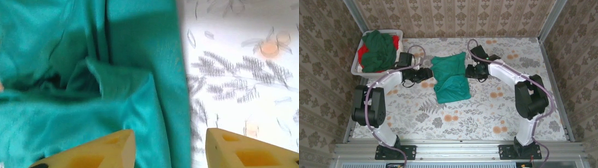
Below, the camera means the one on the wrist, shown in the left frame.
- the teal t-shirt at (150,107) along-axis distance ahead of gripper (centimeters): 5.9
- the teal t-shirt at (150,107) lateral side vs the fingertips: left
